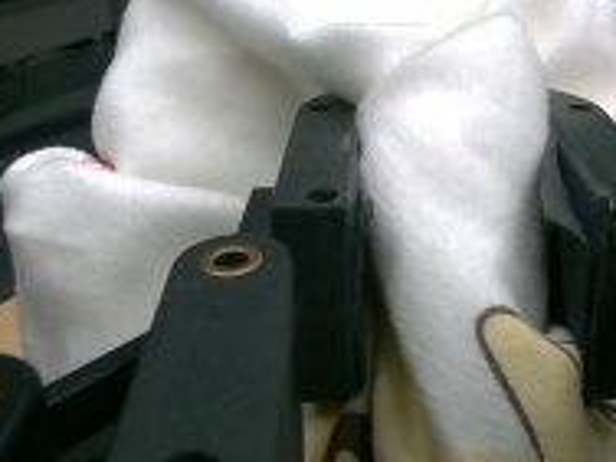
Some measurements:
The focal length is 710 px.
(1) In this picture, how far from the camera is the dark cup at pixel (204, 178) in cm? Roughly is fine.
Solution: I can't tell, because I don't see any dark cup.
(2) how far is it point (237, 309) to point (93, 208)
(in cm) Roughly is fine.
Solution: roughly 6 cm
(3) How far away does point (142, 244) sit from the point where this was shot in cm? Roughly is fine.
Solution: Close to 12 cm.
